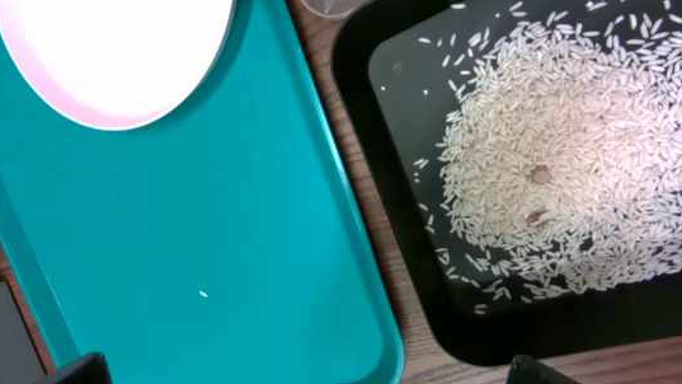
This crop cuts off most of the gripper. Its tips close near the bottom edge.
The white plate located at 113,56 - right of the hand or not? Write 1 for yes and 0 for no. 0
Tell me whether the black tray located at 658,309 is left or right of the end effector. Right
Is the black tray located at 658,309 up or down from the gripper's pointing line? Down
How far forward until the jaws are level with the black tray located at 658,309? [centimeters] Approx. 9.1 centimeters
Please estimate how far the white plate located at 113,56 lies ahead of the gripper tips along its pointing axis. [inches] Approx. 8.9 inches
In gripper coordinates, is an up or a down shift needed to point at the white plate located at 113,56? Up
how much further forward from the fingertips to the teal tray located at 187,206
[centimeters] Approx. 19.8 centimeters
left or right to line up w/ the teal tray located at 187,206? Left
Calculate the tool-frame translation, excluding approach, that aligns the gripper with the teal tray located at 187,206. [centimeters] Left: 8.5 centimeters; down: 3.7 centimeters
